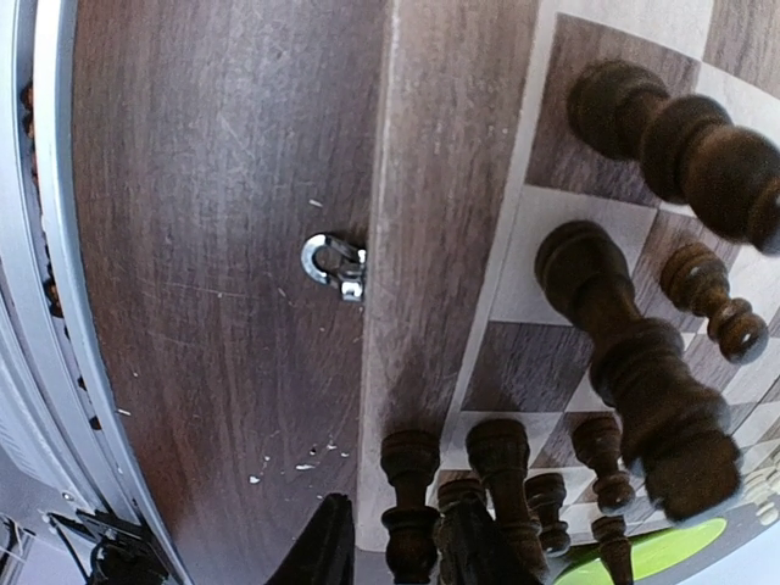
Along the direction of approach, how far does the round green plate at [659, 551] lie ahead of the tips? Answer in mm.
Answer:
It's 86mm.
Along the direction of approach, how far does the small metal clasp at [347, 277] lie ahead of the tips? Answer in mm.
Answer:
It's 26mm.
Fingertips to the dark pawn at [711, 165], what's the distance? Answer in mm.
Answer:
About 95mm straight-line.
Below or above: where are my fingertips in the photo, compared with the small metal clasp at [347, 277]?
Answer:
In the photo, the fingertips are below the small metal clasp at [347, 277].
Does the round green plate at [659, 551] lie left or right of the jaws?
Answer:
From what I can see, right.
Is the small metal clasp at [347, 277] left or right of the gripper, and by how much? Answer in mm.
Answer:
Roughly 13mm to the left.
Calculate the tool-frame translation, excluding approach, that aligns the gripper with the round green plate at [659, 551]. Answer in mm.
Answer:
Go 231mm to the right and 230mm down.
